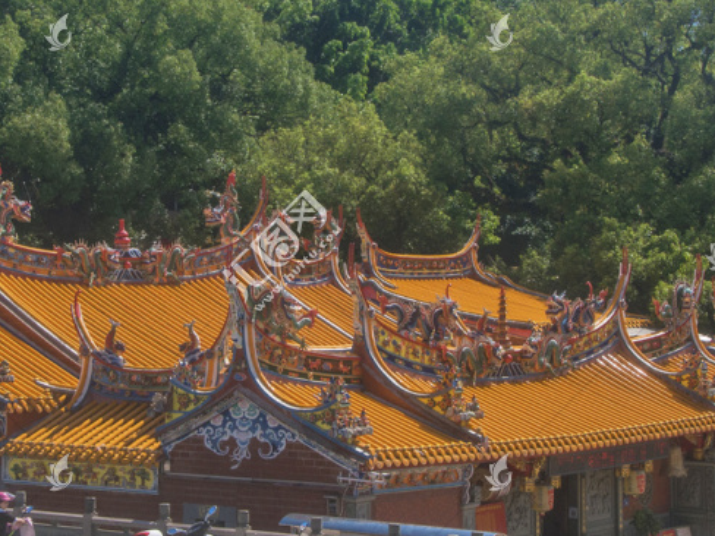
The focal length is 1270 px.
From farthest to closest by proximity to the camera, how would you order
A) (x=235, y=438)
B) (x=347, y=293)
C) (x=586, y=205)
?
(x=586, y=205)
(x=347, y=293)
(x=235, y=438)

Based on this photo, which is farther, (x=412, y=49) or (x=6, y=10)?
(x=412, y=49)

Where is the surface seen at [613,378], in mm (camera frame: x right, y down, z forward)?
(3978, 1723, 20114)

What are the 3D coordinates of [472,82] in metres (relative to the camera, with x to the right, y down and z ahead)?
(3.37, -5.46, 37.57)

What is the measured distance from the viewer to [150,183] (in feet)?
119

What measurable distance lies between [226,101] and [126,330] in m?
19.0

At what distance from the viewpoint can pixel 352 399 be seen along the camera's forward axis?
16.0 metres

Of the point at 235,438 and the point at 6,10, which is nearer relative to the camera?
the point at 235,438

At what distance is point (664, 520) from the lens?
20527 millimetres

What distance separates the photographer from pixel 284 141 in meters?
38.2

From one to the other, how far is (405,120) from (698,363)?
21.0m

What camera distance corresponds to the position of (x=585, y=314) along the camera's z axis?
66.1ft

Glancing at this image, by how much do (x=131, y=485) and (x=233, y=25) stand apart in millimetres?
24933

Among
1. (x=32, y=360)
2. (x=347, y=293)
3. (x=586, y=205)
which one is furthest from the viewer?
(x=586, y=205)

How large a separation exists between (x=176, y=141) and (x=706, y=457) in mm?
21067

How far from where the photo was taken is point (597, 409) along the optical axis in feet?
60.9

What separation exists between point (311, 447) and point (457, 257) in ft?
46.6

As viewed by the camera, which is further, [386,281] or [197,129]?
[197,129]

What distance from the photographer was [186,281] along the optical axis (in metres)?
23.6

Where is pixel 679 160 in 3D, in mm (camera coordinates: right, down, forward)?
(8474, -2850, 34066)

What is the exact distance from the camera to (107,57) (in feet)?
123

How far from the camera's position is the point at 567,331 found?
19.7 metres

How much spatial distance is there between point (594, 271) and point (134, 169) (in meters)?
13.2
